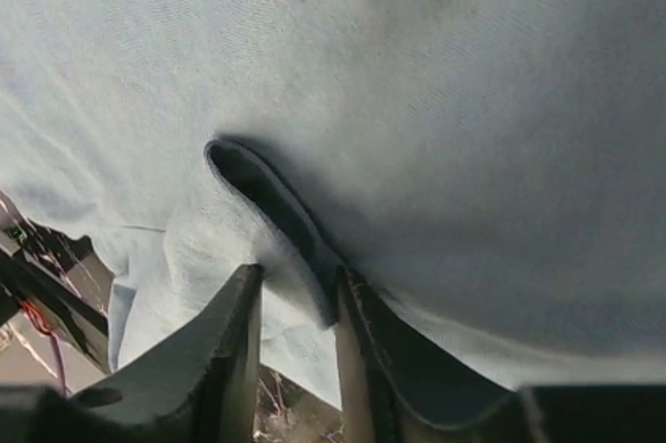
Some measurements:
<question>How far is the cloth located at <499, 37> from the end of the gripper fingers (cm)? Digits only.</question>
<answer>8.0</answer>
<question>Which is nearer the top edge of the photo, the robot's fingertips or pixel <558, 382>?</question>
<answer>the robot's fingertips</answer>
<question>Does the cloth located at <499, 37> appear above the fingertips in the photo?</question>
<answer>yes</answer>
